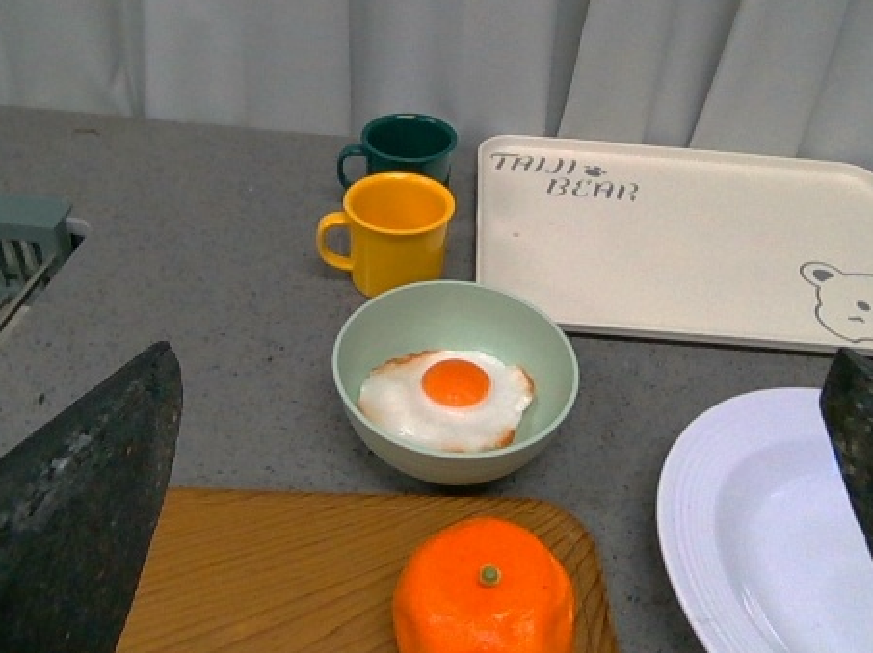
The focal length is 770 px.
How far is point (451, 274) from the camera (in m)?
0.58
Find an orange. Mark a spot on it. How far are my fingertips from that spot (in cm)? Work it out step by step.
Where the fingertips would meet: pixel (502, 370), depth ≈ 10.2 cm
Orange: pixel (484, 600), depth ≈ 29.4 cm
Forward = object depth − fingertip depth = 29.4 − 10.2 = 19.2 cm
Right of the fingertips ≈ 1.3 cm
Down from the fingertips ≈ 12.3 cm
Distance = √(forward² + right² + down²) = √(19.2² + 1.3² + 12.3²) = 22.8 cm
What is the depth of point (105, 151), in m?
0.72
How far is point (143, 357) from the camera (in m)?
0.09
